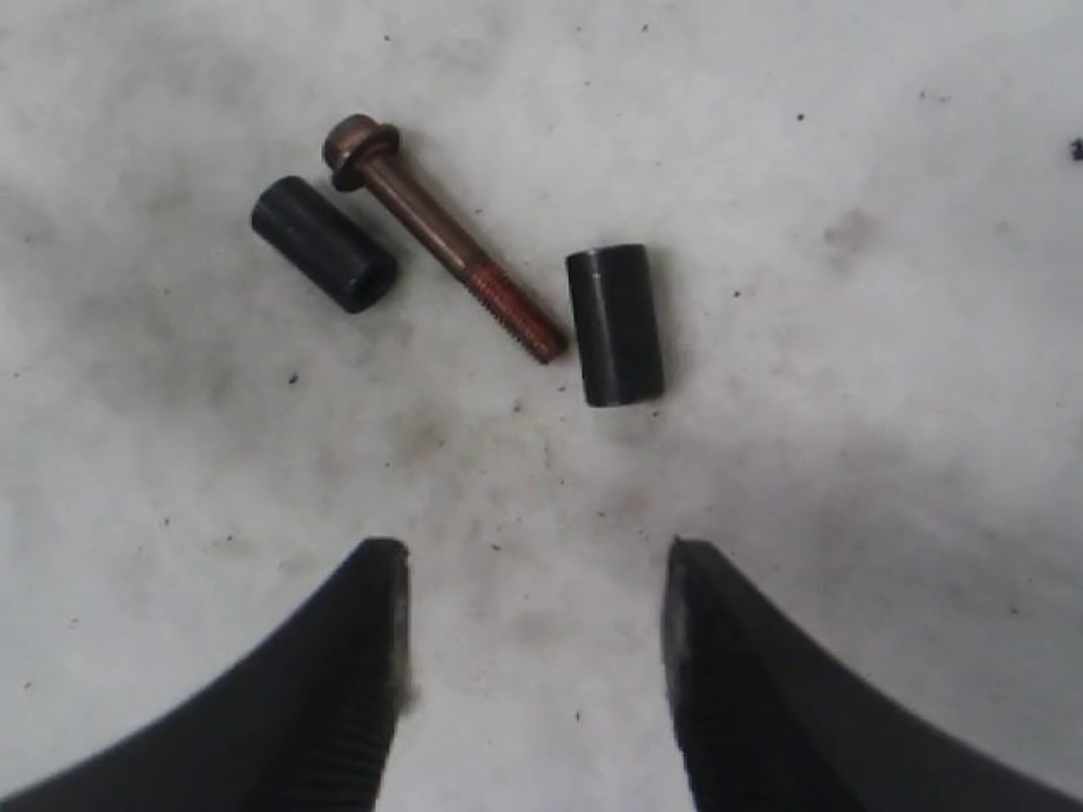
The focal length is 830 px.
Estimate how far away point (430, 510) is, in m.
0.21
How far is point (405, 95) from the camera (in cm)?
20.7
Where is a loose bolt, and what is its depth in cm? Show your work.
Pixel: (444, 230)
Edges: (338, 123), (513, 337)
Apparent span = √((513 − 338)² + (337 − 123)²) = 276 px
Physical span ≈ 6.5 cm
Distance from the camera = focal length × physical span / apparent span = 830 × 6.5 / 276 = 19.5 cm
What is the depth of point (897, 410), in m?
0.17
